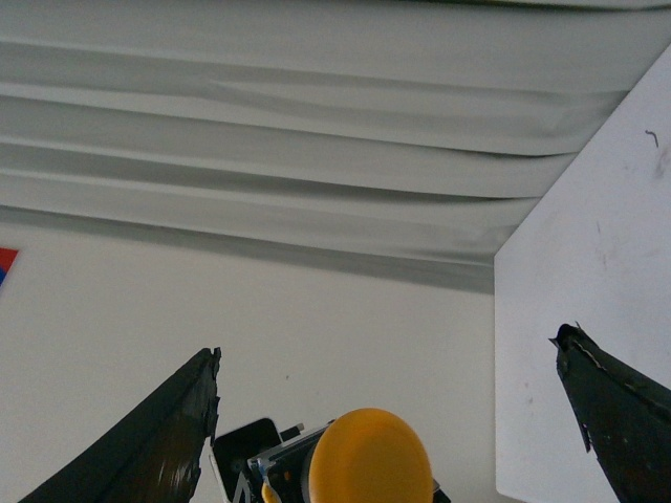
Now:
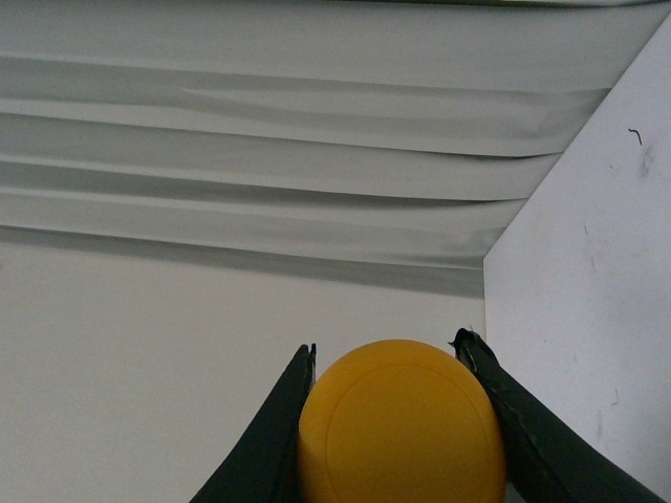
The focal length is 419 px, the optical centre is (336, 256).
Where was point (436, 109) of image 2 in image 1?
[456, 106]
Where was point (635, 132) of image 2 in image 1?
[652, 134]
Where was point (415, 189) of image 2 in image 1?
[430, 184]
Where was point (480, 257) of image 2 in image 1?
[492, 254]
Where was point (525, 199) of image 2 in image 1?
[539, 198]
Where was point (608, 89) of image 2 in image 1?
[627, 91]
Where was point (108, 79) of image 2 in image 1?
[138, 68]
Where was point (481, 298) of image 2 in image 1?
[491, 294]
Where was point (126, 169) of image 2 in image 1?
[148, 157]
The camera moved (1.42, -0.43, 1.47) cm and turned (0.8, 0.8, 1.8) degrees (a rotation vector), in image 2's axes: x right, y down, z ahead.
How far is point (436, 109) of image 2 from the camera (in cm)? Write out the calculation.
In image 1: (456, 106)
Lens distortion: small
Corrected for the turn = (456, 106) rotated by (-0.8, -0.8, -1.8) degrees = (444, 110)
Shift in x = 444 - 436 = 8 px, too small to triangulate
Estimated depth ~ 50.3 cm
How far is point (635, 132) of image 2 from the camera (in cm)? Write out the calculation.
In image 1: (652, 134)
Lens distortion: small
Corrected for the turn = (652, 134) rotated by (-0.8, -0.8, -1.8) degrees = (638, 132)
Shift in x = 638 - 635 = 3 px, too small to triangulate
Estimated depth ~ 43.7 cm
